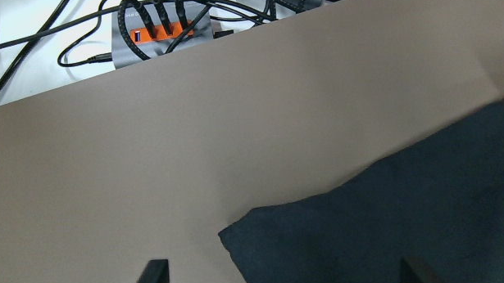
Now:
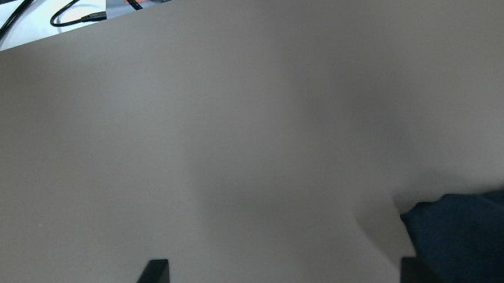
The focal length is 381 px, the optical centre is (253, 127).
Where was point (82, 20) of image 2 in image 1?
[88, 61]
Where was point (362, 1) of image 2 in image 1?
[370, 53]
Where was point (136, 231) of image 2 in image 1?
out of view
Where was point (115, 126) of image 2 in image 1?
[117, 183]
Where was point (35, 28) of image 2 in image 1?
[43, 66]
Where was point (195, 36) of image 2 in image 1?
[198, 89]
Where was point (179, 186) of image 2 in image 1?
[180, 249]
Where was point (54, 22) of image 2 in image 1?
[61, 61]
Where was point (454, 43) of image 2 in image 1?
[465, 100]
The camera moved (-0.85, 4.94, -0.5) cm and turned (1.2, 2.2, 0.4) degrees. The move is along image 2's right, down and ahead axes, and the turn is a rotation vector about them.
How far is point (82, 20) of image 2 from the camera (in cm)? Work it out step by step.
In image 1: (88, 61)
Lens distortion: small
Corrected for the turn = (88, 61) rotated by (-1.2, -2.2, -0.4) degrees = (70, 69)
Parallax in y = 69 − 20 = 49 px
Pixels from centre = 69 − 127 = -58 px
Depth = (focal length × move down − pixels from centre × move ahead) ÷ parallax = (381 × 4.94 − (-58) × (-0.5)) ÷ 49 = (1882.14 − 29) ÷ 49 = 1853.14 ÷ 49 = 37.8 cm
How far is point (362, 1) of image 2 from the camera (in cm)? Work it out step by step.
In image 1: (370, 53)
Lens distortion: small
Corrected for the turn = (370, 53) rotated by (-1.2, -2.2, -0.4) degrees = (353, 61)
Parallax in y = 61 − 1 = 60 px
Pixels from centre = 61 − 127 = -66 px
Depth = (focal length × move down − pixels from centre × move ahead) ÷ parallax = (381 × 4.94 − (-66) × (-0.5)) ÷ 60 = (1882.14 − 33) ÷ 60 = 1849.14 ÷ 60 = 30.8 cm
